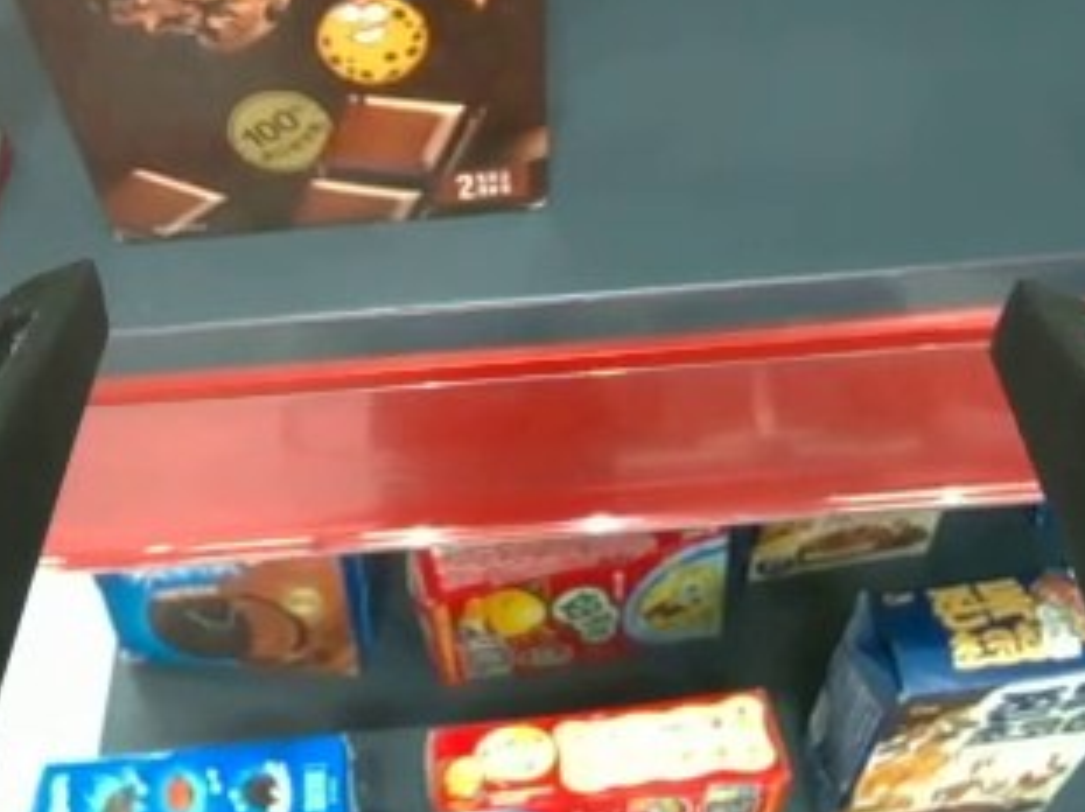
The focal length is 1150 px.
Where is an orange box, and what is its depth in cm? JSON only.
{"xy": [593, 789], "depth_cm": 44.8}
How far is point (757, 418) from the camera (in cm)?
21.6
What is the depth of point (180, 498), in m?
0.219
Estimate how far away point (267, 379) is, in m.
0.212
